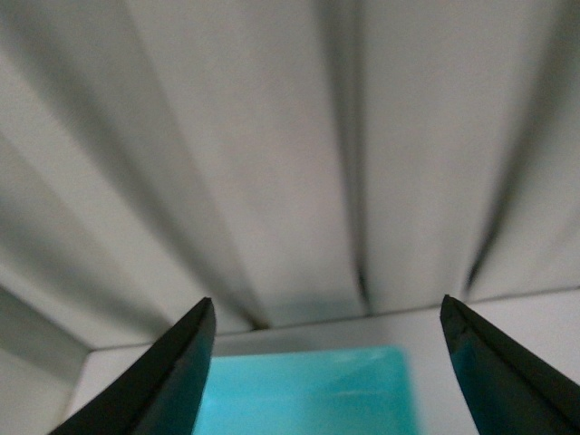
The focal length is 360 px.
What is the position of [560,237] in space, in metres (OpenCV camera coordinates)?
(0.247, 0.014, 0.326)

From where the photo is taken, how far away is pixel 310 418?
37.0 cm

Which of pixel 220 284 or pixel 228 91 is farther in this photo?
pixel 220 284

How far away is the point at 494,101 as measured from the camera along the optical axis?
206 millimetres

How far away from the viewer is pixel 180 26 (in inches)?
6.90

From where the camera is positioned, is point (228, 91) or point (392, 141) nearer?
point (228, 91)

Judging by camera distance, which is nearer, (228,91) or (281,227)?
(228,91)

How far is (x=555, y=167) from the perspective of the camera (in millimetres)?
252

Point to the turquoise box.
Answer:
[309, 393]

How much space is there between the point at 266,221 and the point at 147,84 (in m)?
0.126

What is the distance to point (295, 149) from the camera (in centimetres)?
22.3

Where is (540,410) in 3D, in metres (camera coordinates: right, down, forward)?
(0.046, 0.035, 0.066)

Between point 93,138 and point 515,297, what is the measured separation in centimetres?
44.2

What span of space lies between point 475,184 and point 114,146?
0.253 meters

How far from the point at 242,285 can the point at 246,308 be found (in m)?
0.046

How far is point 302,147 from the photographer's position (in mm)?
222

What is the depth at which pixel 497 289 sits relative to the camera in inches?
16.07

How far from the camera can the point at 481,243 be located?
13.23 inches
